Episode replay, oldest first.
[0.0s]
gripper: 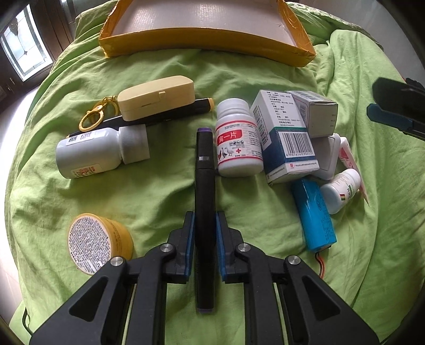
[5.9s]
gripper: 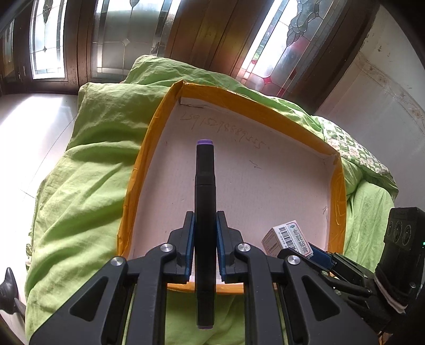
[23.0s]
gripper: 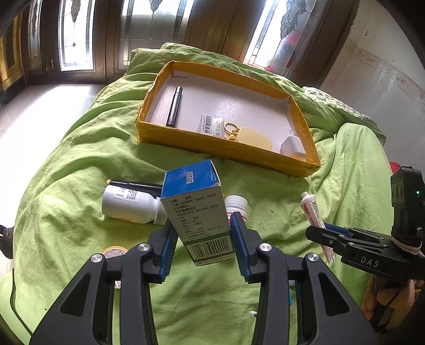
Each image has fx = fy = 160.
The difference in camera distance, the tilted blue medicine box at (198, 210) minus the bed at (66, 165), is -7 cm.
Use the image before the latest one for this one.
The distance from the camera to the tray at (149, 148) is 15 cm.
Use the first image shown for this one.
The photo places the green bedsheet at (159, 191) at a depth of 11 cm.
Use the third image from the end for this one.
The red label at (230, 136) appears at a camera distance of 11 cm.
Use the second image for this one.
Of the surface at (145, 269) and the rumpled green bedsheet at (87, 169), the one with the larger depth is the rumpled green bedsheet at (87, 169).
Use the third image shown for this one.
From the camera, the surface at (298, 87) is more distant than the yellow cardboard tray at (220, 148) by 27 cm.
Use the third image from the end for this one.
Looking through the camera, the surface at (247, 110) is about 12 cm away.
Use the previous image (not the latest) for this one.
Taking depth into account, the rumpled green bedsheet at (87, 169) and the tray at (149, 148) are 9 cm apart.
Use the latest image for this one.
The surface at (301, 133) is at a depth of 30 cm.
